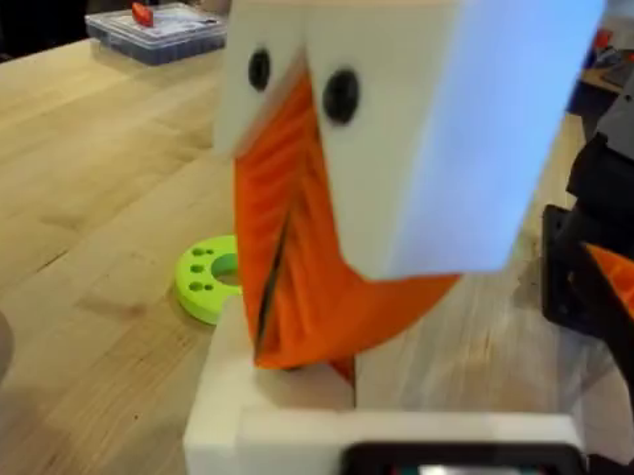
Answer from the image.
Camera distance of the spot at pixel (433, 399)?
0.329 m.
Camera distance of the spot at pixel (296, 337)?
0.129 m.
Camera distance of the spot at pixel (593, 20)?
0.081 m.
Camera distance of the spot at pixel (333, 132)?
0.100 m.
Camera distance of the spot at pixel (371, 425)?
0.080 m.
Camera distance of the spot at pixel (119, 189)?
0.470 m.
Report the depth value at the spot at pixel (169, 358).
0.328 m.
